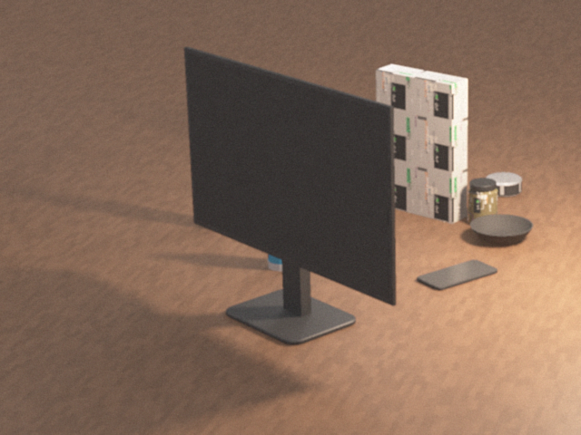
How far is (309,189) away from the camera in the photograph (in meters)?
3.116

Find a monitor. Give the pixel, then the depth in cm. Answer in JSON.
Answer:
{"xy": [293, 187], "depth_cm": 315.1}

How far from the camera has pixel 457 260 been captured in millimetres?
3522

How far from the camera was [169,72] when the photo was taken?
16.416 feet

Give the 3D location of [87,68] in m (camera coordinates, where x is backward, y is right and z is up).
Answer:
(-5.073, -0.604, 0.445)

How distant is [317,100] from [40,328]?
2.340ft

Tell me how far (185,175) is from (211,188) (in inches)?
29.48

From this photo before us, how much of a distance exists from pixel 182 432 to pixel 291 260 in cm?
50.3

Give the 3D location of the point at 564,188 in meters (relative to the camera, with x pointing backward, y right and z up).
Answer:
(-3.919, 0.630, 0.066)

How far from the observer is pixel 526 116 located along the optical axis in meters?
4.465

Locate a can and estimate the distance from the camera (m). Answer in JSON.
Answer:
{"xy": [507, 184], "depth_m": 3.862}

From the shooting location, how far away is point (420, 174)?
3747 millimetres

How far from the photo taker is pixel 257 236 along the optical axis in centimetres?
328.0

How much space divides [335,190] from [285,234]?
0.633ft

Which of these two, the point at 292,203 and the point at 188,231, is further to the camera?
the point at 188,231

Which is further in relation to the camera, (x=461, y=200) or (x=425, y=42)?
(x=425, y=42)

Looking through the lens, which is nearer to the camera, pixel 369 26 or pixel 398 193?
pixel 398 193

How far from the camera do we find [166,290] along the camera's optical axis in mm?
3422

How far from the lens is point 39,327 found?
3.267 meters
